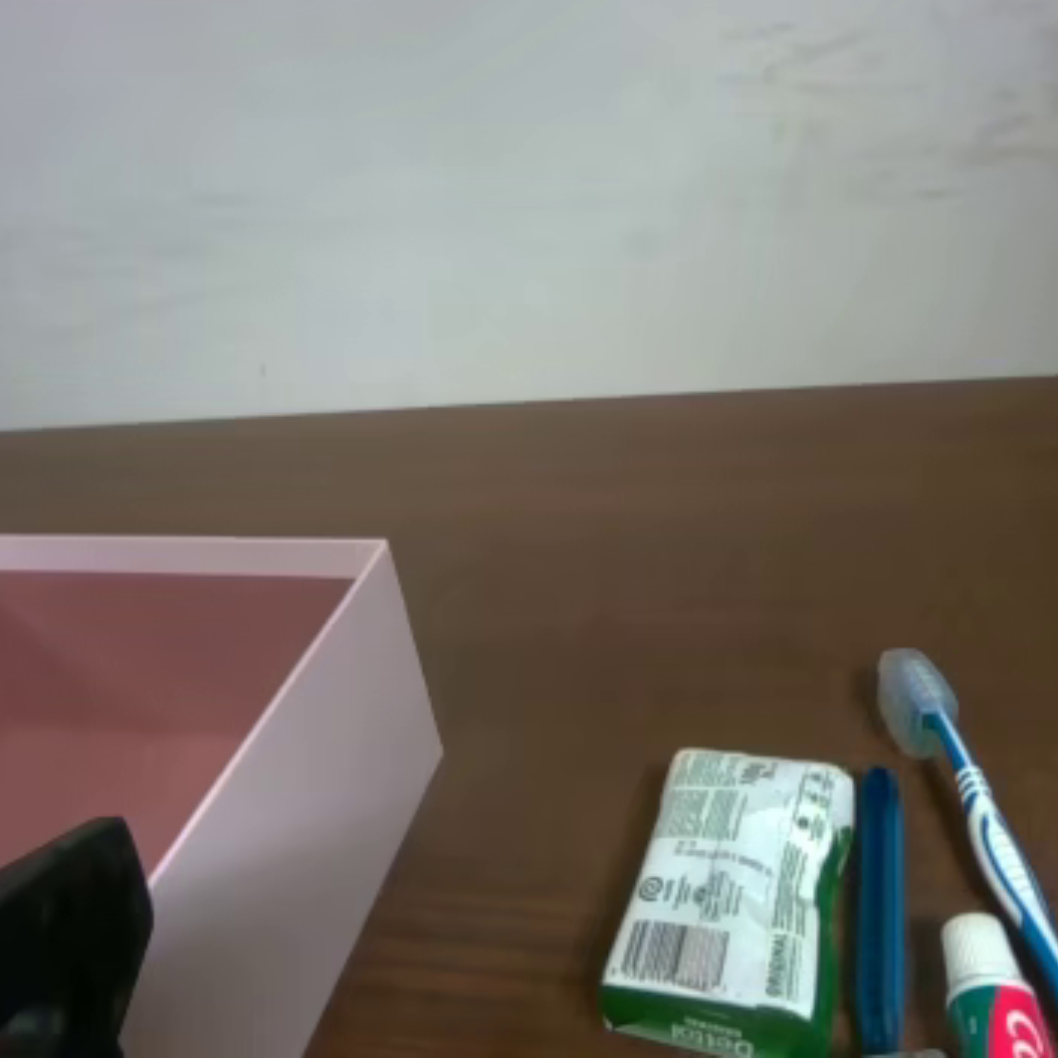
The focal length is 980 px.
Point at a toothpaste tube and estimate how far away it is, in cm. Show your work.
Position in the image: (993, 999)
Edges: (948, 1002), (1024, 981)
Span in the image = √((1024 - 948)² + (1002 - 981)²) = 79 px
Physical span ≈ 1.9 cm
Distance = focal length × physical span / span in the image = 980 × 1.9 / 79 = 23.6 cm
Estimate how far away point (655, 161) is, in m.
0.56
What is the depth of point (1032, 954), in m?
0.26
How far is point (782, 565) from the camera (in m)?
0.44
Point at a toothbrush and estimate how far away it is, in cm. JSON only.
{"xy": [911, 694], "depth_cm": 32.8}
